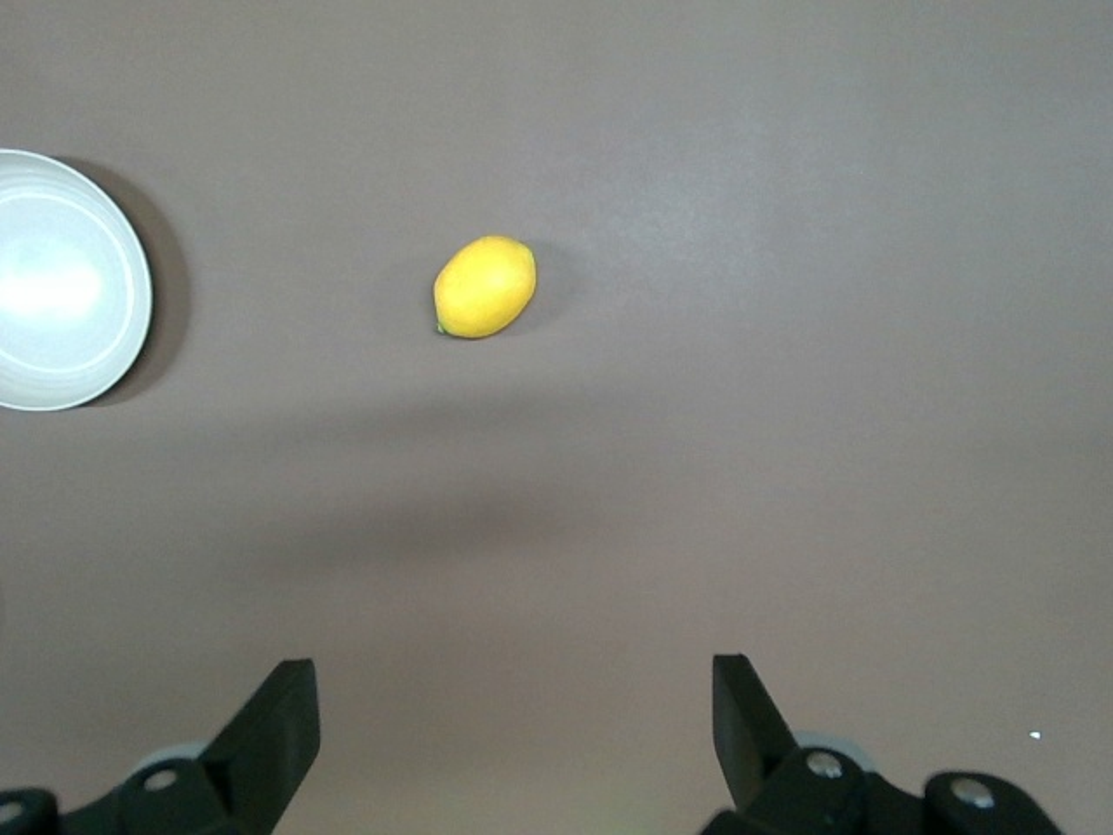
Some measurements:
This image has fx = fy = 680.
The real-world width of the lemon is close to 72 mm.
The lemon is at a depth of 476 mm.
